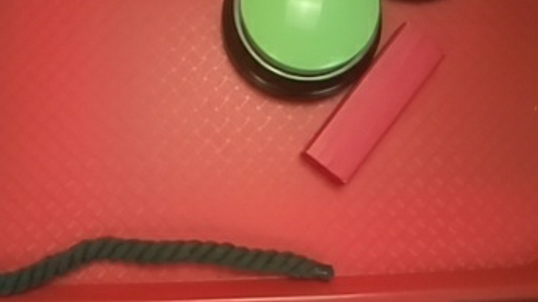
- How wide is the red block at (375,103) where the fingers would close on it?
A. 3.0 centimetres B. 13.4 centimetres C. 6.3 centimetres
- A. 3.0 centimetres
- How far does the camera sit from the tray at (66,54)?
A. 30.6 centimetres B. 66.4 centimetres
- A. 30.6 centimetres
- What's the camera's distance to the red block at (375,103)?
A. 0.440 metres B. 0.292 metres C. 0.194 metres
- B. 0.292 metres
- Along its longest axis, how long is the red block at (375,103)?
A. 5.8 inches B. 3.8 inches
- B. 3.8 inches
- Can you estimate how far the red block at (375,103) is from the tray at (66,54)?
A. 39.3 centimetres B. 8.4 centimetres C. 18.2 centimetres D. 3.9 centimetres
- C. 18.2 centimetres
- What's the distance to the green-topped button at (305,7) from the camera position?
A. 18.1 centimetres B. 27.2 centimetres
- B. 27.2 centimetres
